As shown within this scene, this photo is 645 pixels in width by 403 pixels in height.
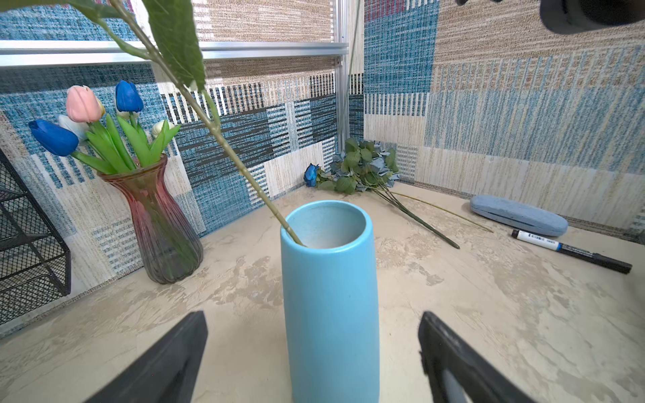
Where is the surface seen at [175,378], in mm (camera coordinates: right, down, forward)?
(-46, 59, 77)

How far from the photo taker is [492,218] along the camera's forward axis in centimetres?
50.4

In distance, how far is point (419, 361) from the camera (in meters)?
0.282

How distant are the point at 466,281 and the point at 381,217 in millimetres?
219

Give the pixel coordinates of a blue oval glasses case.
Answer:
[518,214]

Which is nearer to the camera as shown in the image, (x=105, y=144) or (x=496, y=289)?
(x=105, y=144)

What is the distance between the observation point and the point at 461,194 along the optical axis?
0.645 metres

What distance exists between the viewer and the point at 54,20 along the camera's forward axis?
0.349 m

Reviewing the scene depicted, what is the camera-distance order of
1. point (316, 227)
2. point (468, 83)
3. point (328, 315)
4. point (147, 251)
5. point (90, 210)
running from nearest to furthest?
point (328, 315) → point (316, 227) → point (147, 251) → point (90, 210) → point (468, 83)

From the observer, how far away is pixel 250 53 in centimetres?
52.3

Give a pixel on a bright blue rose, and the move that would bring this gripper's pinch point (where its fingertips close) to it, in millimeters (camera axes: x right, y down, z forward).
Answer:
[311, 175], offset (4, -108, 617)

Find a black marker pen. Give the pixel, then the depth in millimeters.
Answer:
(572, 249), 401 millimeters

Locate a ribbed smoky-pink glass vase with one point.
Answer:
[157, 223]

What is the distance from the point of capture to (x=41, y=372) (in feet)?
1.034

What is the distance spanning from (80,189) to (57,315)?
21.1cm

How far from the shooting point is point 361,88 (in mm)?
773

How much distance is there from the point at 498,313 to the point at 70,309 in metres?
0.712

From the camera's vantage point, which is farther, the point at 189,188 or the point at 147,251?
the point at 189,188

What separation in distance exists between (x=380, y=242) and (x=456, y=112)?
15.76 inches

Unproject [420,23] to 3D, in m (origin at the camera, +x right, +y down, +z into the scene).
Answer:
(0.287, -0.416, 0.584)

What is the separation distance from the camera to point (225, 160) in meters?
0.602
